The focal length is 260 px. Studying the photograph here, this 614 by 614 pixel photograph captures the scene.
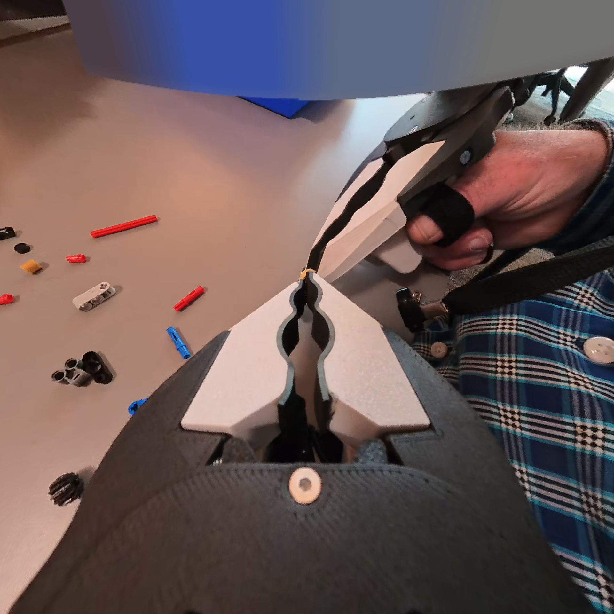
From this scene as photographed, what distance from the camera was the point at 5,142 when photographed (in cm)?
23.8

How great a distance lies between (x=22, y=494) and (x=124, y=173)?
0.244m

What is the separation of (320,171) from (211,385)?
0.868 ft

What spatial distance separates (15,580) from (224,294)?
0.165 metres

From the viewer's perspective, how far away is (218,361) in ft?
0.268

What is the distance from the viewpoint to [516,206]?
0.157m

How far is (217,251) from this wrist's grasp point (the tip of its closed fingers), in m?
0.098

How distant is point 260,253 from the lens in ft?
0.700

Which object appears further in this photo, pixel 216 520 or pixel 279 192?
pixel 279 192

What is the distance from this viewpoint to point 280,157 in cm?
27.8

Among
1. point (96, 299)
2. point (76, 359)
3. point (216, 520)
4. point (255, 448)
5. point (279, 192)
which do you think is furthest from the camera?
point (279, 192)

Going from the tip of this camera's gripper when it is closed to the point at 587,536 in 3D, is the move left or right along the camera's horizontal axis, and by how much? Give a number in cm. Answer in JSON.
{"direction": "right", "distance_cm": 8.3}

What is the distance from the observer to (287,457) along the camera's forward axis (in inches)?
5.75

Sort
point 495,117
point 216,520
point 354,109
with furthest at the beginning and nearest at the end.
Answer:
1. point 354,109
2. point 495,117
3. point 216,520

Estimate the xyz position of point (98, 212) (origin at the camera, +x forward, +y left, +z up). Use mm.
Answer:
(213, 172, 78)

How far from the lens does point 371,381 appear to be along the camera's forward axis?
2.94 inches

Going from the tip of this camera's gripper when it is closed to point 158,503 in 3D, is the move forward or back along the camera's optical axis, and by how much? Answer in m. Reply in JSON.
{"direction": "back", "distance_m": 0.105}

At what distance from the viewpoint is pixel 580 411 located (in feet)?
0.262

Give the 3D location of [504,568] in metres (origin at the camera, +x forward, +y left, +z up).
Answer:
(0.040, -0.030, -0.040)

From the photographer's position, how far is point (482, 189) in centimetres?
14.7

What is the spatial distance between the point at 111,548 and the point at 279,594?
0.092 feet

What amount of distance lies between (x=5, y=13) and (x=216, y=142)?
0.378 m

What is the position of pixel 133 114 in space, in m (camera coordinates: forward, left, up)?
(0.282, 0.190, 0.210)

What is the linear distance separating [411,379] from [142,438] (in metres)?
0.072

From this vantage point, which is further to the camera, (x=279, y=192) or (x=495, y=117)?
(x=279, y=192)

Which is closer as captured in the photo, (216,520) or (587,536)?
(216,520)

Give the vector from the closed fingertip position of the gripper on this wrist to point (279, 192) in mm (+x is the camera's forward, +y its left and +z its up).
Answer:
(100, 27, 97)
